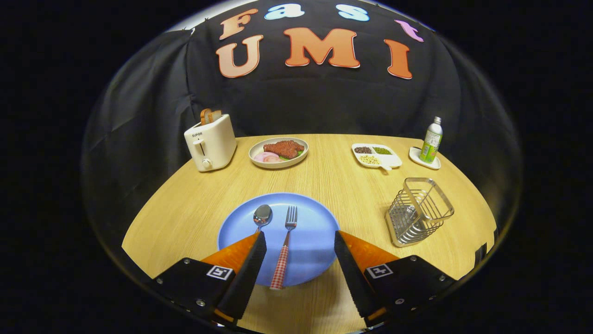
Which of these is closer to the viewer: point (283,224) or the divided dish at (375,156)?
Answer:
point (283,224)
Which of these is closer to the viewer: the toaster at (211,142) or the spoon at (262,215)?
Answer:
spoon
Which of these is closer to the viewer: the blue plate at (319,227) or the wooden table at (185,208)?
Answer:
blue plate
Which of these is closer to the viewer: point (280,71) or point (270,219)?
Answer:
point (270,219)
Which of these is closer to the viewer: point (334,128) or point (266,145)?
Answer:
point (266,145)
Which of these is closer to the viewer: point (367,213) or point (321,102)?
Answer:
point (367,213)
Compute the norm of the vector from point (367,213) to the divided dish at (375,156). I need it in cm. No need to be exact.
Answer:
25
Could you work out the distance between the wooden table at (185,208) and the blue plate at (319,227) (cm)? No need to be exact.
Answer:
34
